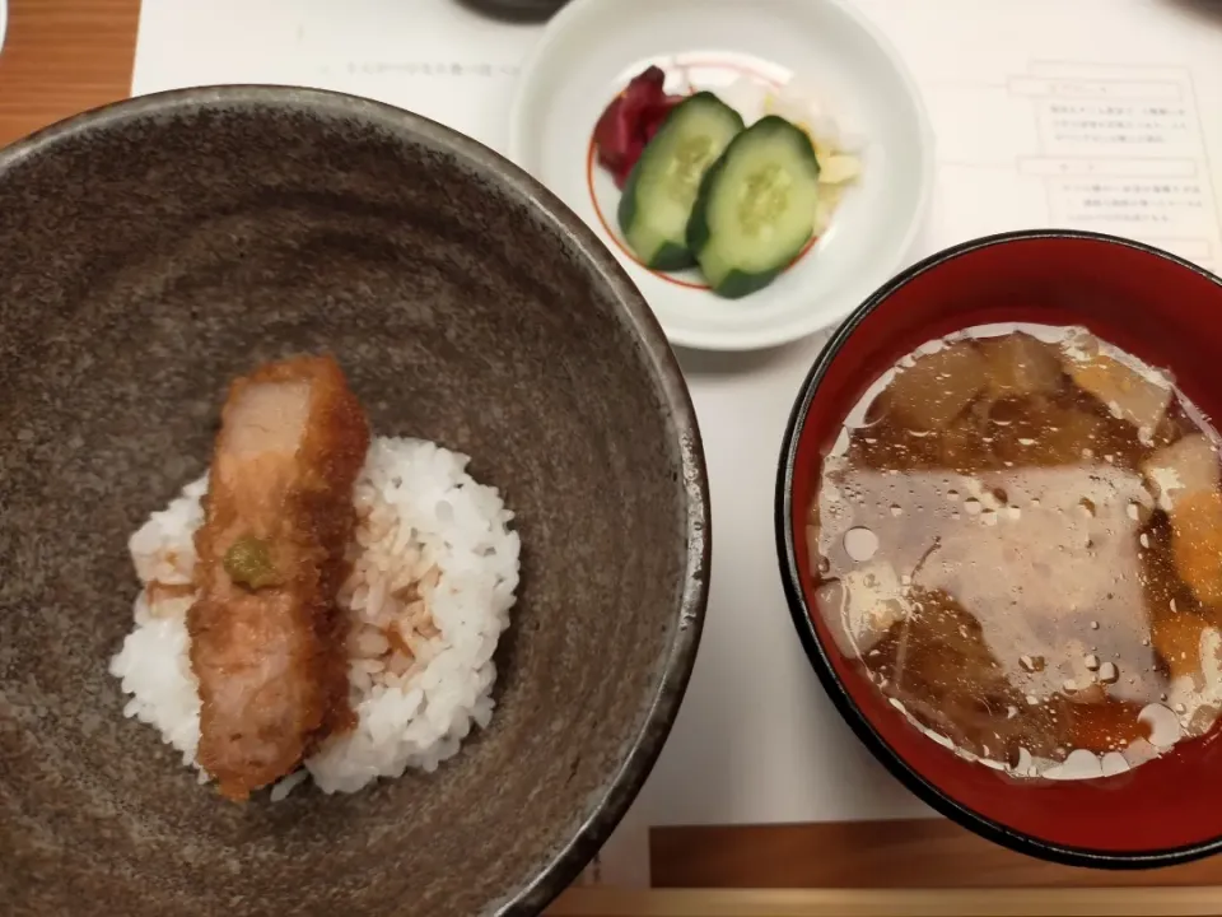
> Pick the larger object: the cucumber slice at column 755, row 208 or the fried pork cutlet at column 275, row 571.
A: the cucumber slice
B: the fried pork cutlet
B
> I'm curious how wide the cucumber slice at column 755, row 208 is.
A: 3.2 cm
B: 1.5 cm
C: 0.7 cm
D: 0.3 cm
A
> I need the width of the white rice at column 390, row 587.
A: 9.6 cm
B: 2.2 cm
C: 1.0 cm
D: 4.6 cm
A
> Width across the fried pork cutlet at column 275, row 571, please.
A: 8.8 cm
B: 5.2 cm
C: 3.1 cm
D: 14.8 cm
C
